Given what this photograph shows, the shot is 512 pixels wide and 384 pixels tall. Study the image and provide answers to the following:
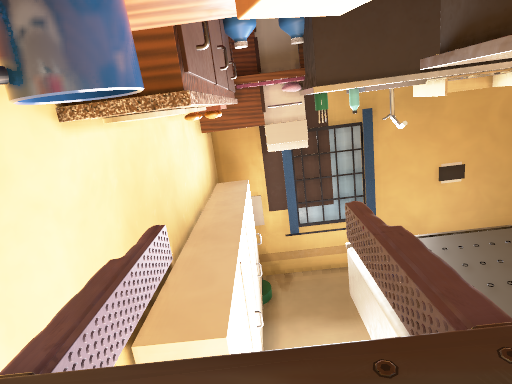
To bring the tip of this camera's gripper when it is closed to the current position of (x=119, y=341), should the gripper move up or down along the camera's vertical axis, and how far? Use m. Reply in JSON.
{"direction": "down", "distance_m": 0.034}

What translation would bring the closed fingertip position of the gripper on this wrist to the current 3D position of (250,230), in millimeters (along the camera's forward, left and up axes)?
(2642, 47, -304)

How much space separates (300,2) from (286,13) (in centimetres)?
2.8

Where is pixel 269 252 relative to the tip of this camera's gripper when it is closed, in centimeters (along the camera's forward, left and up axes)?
(371.7, -15.8, -68.6)

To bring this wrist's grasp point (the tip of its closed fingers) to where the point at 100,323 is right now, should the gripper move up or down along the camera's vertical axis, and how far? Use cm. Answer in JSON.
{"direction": "down", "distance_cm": 2.2}

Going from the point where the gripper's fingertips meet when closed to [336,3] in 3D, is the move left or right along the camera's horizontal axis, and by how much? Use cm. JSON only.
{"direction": "right", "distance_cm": 6.2}

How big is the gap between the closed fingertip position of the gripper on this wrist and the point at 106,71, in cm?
14.2

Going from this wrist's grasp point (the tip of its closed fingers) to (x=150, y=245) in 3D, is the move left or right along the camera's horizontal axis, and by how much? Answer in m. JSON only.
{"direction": "left", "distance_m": 0.056}

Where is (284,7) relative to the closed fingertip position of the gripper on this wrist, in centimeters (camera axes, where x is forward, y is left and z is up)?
(4.5, -2.1, 16.4)

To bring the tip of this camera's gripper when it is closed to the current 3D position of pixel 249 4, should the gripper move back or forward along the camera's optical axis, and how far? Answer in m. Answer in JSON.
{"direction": "forward", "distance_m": 0.036}

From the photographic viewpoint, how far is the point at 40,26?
0.643 ft

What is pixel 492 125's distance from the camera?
138.78 inches

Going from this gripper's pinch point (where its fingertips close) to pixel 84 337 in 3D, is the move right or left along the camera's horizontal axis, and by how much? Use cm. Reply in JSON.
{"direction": "left", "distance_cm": 5.6}

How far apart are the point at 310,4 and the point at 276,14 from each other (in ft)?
0.097

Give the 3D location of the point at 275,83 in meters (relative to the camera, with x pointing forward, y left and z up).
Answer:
(2.784, -0.163, 0.905)

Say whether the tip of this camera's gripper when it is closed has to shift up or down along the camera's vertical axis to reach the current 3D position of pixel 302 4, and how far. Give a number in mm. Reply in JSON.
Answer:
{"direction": "up", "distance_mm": 165}

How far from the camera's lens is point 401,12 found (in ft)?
6.982

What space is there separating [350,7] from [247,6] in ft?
0.301

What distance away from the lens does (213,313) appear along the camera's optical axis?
4.150 ft

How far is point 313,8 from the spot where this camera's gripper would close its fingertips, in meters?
0.186
